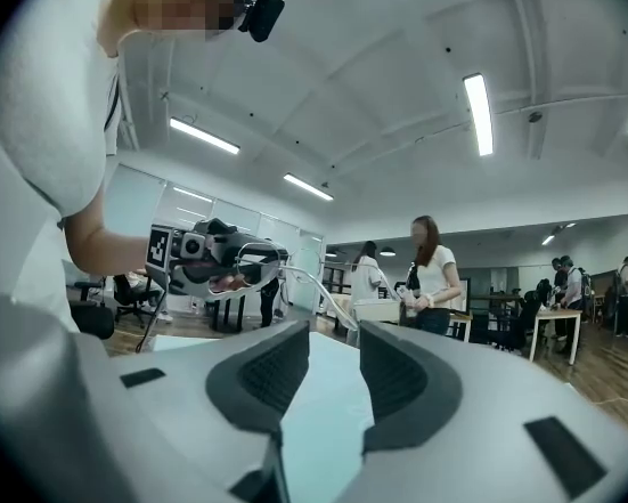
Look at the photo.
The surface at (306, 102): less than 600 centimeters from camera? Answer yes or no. yes
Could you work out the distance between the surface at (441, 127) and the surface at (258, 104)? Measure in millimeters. 3364
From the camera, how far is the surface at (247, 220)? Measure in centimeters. 430.3
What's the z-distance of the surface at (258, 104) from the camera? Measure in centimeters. 253.7
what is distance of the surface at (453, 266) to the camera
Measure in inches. 39.4
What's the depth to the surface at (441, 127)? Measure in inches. 80.8
